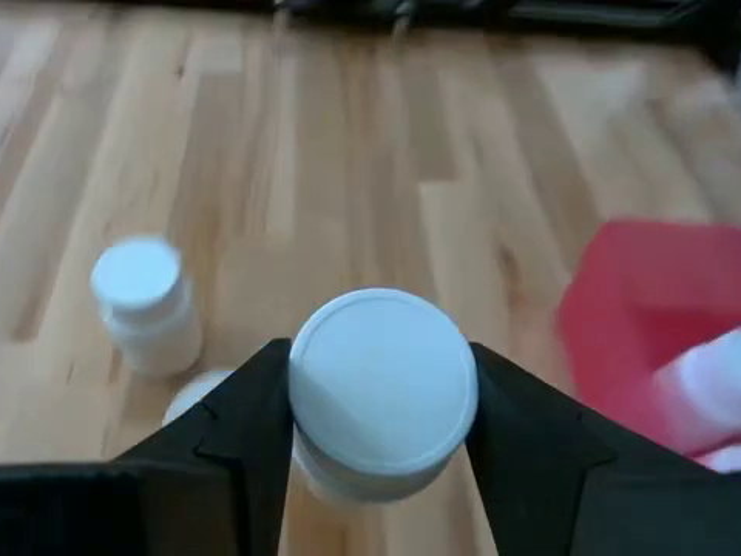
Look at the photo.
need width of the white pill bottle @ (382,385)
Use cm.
3.4 centimeters wide.

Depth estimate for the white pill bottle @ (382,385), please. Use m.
Maybe 0.090 meters.

